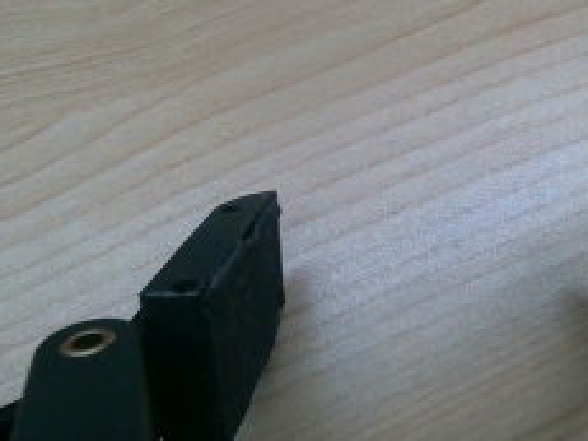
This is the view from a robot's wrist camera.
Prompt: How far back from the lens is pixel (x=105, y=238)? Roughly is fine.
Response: 12 centimetres

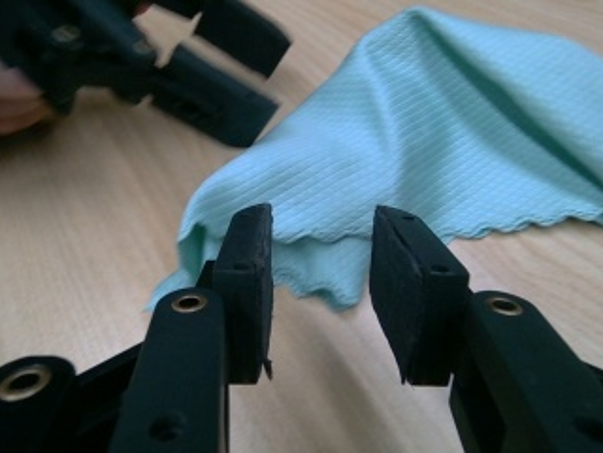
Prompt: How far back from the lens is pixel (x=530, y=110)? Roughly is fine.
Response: 15 centimetres

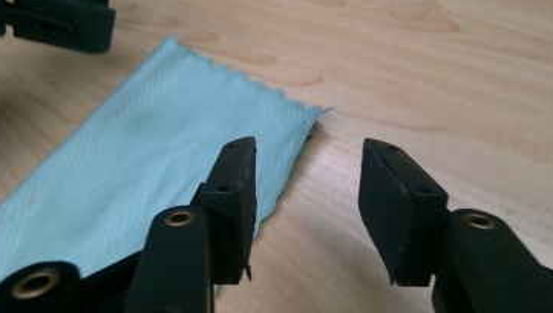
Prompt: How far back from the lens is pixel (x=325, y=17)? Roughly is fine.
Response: 20 centimetres

